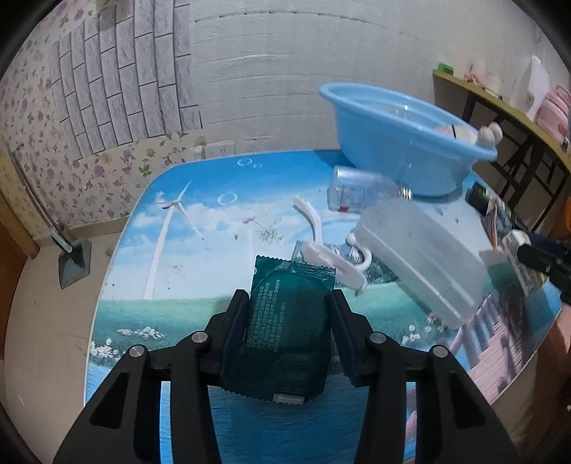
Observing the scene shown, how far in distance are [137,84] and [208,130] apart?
0.33 m

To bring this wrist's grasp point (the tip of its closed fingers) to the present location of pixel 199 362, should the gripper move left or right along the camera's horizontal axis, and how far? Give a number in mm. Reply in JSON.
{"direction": "left", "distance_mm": 31}

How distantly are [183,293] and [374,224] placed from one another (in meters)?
0.15

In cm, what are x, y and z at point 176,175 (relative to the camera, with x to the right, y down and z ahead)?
(-15.0, -8.6, 26.2)

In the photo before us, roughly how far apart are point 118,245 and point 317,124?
0.74m

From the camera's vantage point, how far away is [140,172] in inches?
28.64

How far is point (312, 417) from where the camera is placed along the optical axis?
93 mm

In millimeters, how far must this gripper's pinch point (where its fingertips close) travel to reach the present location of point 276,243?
60

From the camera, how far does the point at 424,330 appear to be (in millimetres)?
125

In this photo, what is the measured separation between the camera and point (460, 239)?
185 millimetres

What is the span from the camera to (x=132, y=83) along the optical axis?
0.46 m

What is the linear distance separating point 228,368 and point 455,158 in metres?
0.24

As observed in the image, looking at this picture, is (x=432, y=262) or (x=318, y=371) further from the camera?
(x=432, y=262)

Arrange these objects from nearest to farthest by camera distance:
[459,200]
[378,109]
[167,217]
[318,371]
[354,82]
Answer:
1. [318,371]
2. [167,217]
3. [459,200]
4. [378,109]
5. [354,82]

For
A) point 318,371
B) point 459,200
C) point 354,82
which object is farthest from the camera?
point 354,82

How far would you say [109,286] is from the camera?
14.6 cm

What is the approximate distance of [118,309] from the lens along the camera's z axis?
0.13m

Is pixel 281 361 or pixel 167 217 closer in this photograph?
pixel 281 361

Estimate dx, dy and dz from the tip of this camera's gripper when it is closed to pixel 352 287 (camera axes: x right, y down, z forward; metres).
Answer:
(0.046, 0.000, 0.015)

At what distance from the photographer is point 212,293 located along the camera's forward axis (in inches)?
5.86

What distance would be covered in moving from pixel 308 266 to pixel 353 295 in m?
0.04

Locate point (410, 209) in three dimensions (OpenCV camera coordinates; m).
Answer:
(0.104, -0.025, 0.162)

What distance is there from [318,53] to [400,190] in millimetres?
634

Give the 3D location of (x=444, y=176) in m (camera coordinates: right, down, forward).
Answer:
(0.172, -0.067, 0.186)

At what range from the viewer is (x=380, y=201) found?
0.623 ft

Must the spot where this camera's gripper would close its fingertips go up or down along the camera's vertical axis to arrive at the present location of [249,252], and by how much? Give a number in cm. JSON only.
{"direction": "up", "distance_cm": 2.4}

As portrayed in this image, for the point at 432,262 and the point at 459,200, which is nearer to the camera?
the point at 432,262
